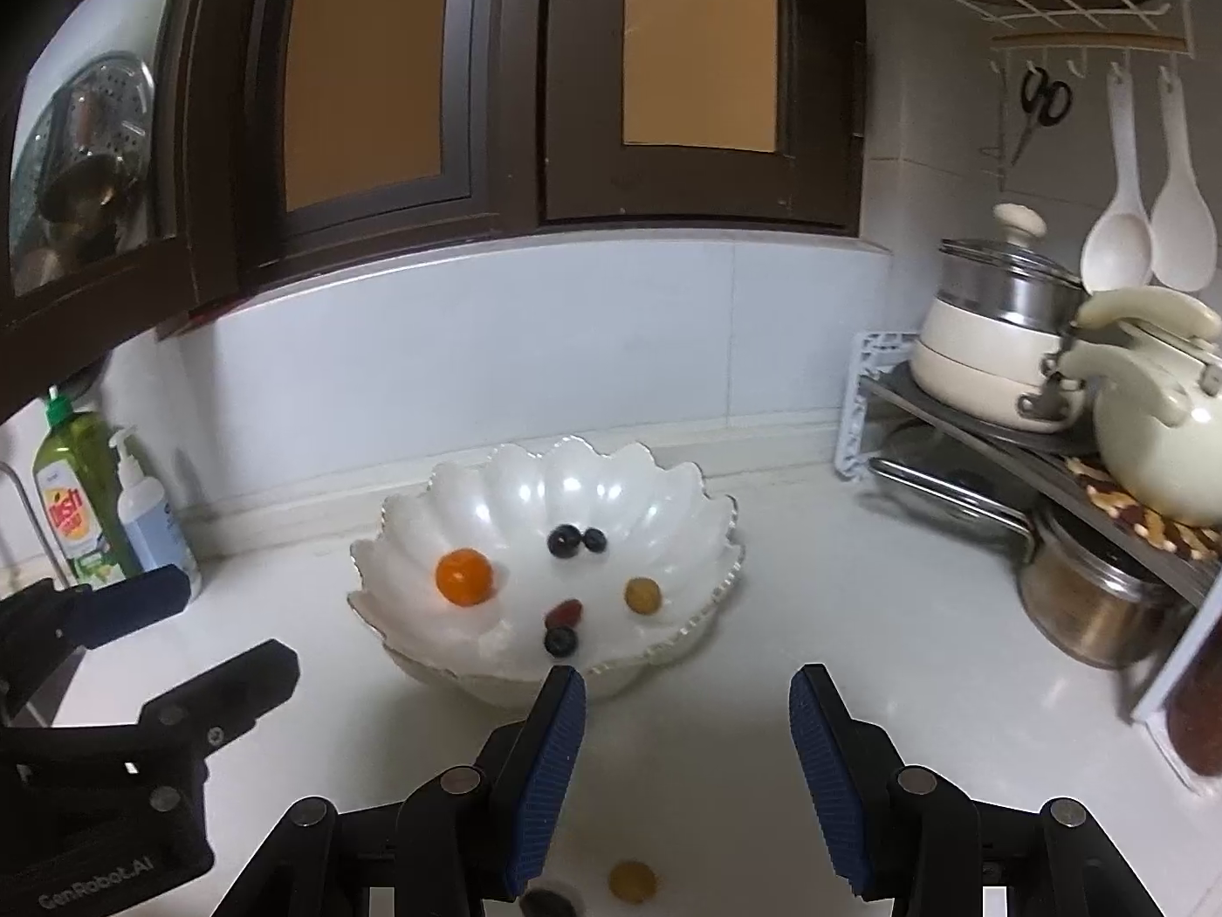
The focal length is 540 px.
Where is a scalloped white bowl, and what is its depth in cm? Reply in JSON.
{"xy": [470, 492], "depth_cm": 43.9}
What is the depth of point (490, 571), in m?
0.378
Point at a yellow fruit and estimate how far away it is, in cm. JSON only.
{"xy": [632, 882], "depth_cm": 21.0}
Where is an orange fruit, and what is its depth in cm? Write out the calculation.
Position in the image: (463, 576)
Opposite edges: (455, 550), (474, 605)
Apparent size = sqrt((474 - 455)^2 + (605 - 550)^2) = 58 px
Actual size ≈ 4.2 cm
Distance = focal length * actual size / apparent size = 540 * 4.2 / 58 = 39.1 cm
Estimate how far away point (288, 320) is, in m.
0.350
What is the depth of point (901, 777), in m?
0.074
